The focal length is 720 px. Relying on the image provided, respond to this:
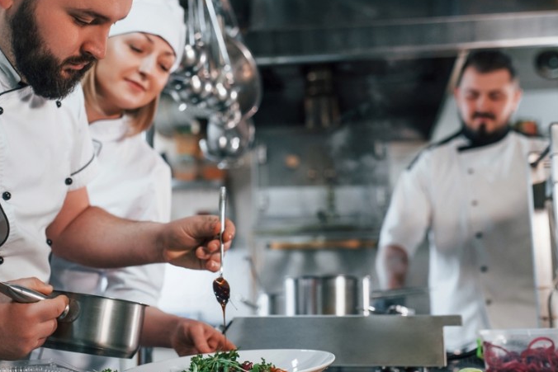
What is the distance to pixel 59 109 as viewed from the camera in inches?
57.7

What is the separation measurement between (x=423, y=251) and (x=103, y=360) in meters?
3.41

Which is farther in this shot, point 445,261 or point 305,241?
point 305,241

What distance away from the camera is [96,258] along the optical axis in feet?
5.37

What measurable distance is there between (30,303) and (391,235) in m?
2.65

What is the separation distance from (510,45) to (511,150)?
50cm

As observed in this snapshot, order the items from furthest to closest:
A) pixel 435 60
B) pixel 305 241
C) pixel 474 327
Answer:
1. pixel 305 241
2. pixel 435 60
3. pixel 474 327

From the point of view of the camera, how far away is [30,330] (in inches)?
40.8

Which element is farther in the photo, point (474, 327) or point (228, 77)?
point (474, 327)

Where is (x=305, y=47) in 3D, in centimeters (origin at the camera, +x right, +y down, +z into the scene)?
(13, -68, 360)

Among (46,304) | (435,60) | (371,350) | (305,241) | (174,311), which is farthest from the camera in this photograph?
(305,241)

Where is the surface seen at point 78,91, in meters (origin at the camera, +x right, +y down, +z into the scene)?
(-0.45, -0.21, 1.60)

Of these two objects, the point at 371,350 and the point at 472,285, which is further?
the point at 472,285

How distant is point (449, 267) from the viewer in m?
3.49

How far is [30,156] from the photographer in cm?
135

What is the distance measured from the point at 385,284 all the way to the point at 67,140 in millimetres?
2274

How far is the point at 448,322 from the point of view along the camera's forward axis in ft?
5.21

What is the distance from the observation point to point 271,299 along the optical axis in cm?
246

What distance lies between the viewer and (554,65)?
17.2ft

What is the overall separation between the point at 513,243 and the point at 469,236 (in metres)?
0.20

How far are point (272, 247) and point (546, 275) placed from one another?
3.05 metres

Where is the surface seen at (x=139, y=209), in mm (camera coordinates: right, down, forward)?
(-399, 68, 2049)

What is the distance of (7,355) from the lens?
1068mm
